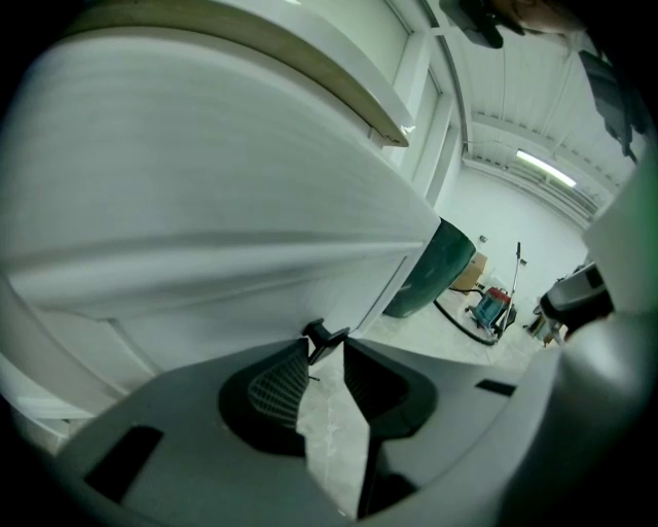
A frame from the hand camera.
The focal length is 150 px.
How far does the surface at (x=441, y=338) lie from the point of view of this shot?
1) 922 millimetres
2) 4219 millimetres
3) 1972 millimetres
1

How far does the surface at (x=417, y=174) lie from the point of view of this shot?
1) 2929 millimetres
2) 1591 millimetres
2

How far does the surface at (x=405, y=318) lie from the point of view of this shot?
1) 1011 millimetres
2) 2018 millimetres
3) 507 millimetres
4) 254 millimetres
1

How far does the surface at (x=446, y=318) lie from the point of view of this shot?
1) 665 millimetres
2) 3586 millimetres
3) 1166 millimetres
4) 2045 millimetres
3

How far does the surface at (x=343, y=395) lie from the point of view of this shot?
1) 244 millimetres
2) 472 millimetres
2

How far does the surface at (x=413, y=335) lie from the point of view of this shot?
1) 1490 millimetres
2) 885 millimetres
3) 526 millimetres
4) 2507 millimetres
2

